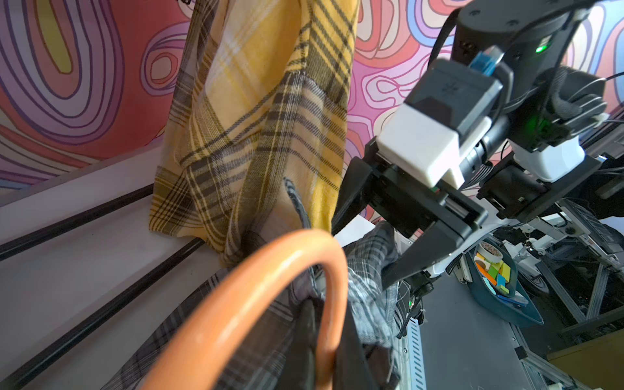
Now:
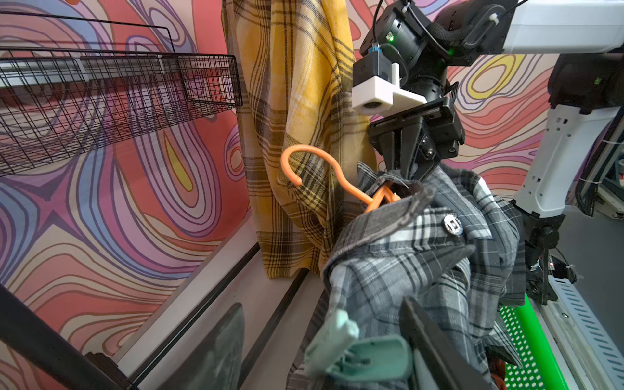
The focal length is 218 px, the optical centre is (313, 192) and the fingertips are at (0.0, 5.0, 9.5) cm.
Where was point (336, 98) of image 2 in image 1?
[291, 80]
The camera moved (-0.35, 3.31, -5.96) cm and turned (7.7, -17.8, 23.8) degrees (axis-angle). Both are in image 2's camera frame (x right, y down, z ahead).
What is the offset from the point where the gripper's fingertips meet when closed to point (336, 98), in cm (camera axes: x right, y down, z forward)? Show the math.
Match in image 1: (291, 80)
Lens distortion: small, but non-square pixels can throw off triangulation
Depth ≈ 25.2 cm
Right of the camera ≈ 2.7 cm
Down from the camera ≈ -10.1 cm
From the fingertips = (right, down, depth) - fingertips = (2.7, -10.1, 25.2) - (0.0, 5.0, 9.5) = (2.7, -15.1, 15.7) cm
Would the fingertips close on that exact spot? no
